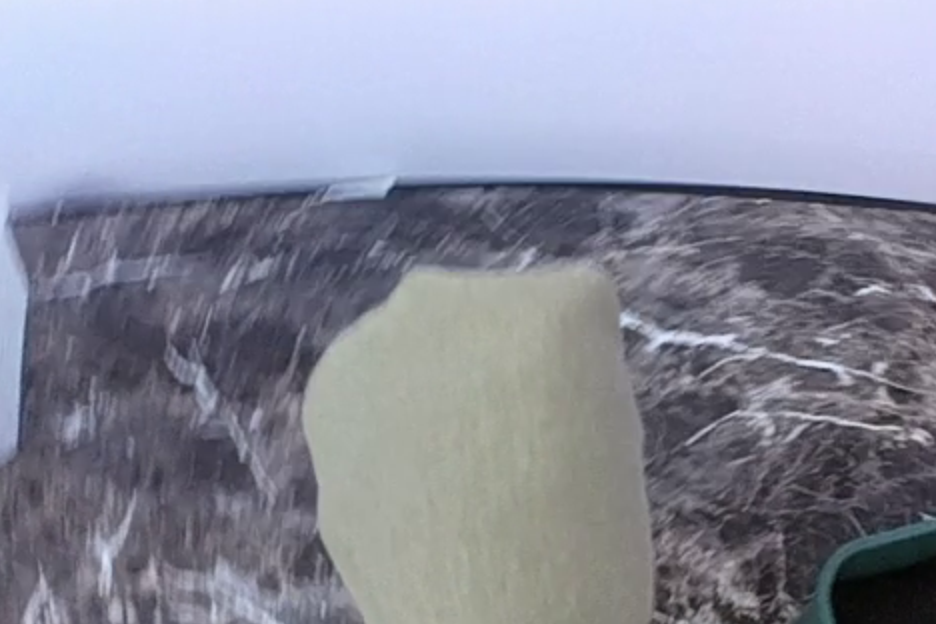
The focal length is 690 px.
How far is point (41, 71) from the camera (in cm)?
49.4
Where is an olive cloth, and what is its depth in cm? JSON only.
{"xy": [473, 419], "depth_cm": 7.5}
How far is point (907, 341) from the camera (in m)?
0.429
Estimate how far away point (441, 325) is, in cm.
8.2
